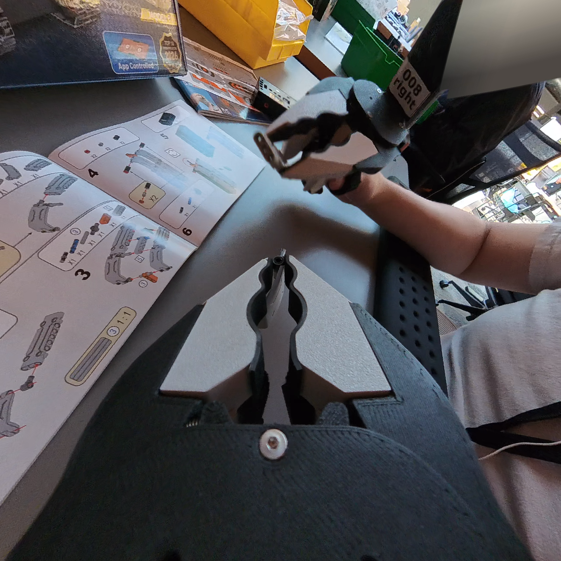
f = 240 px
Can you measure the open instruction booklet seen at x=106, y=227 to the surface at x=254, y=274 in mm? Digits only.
117
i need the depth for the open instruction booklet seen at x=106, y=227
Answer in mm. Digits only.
158
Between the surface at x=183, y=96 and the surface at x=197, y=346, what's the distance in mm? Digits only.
352
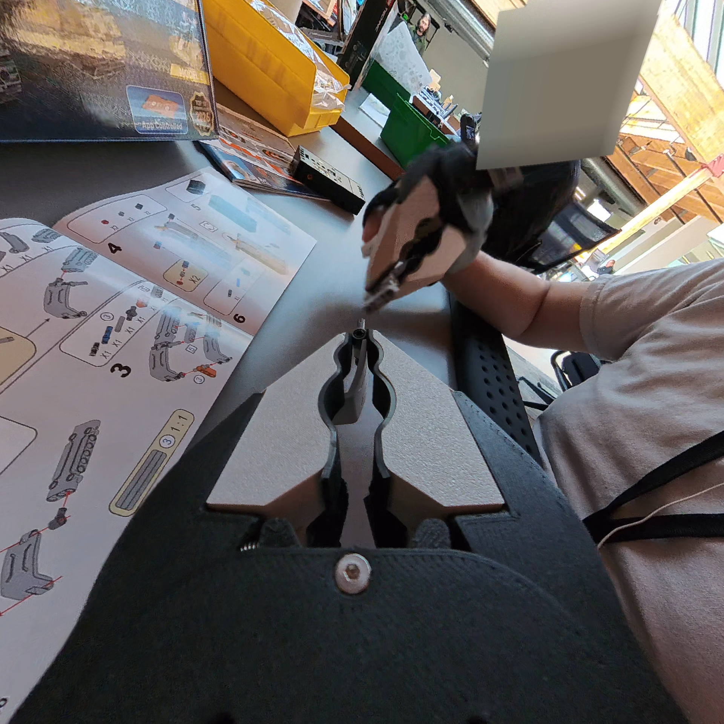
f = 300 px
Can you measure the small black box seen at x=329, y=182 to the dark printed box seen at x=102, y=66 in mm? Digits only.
264
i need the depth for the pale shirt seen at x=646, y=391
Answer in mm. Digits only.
290
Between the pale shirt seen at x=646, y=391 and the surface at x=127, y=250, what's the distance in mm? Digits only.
441
